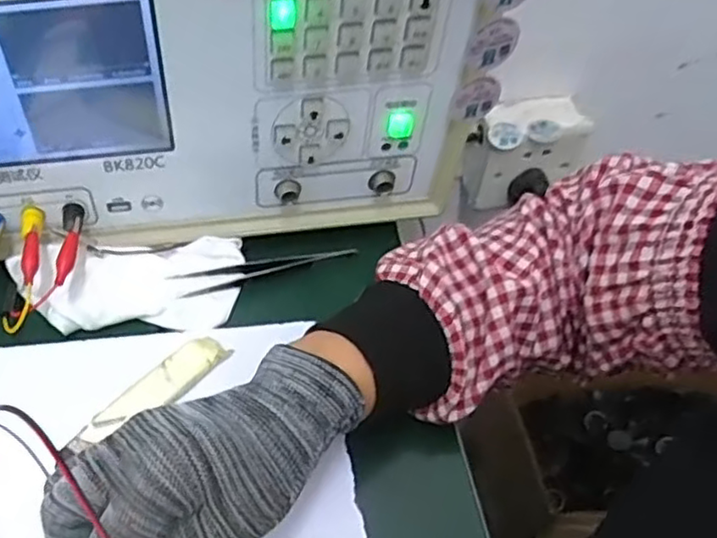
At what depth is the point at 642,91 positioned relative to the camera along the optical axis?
0.677m

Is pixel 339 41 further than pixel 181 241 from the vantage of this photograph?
No

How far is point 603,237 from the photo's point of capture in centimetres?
34.3

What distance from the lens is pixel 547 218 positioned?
375 millimetres

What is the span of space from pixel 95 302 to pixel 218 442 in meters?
0.169

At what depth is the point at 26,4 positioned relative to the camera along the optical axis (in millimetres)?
298

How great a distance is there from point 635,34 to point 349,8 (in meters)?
0.373

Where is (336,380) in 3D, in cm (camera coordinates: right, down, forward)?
(-1.1, 5.2, 29.6)

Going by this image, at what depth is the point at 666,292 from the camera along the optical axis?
1.043 ft

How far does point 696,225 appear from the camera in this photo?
0.311 m

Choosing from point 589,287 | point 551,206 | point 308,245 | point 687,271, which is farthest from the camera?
point 308,245

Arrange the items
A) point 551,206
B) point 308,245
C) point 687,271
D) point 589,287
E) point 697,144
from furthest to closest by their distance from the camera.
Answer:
point 697,144, point 308,245, point 551,206, point 589,287, point 687,271

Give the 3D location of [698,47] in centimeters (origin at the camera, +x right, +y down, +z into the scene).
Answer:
(27.3, -17.7, 64.1)

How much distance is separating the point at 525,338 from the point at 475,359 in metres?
0.029

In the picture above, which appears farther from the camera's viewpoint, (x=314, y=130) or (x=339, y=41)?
(x=314, y=130)

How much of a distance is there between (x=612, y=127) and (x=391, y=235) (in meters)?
0.358

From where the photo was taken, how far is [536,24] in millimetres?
623

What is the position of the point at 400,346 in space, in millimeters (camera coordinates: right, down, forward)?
(21, 44, 368)

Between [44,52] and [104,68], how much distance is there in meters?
0.030

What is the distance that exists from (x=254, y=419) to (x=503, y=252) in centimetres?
16.6

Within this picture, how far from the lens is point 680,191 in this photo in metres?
0.332

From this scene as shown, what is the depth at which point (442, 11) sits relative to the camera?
1.147 feet

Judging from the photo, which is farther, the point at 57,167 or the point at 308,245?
the point at 308,245
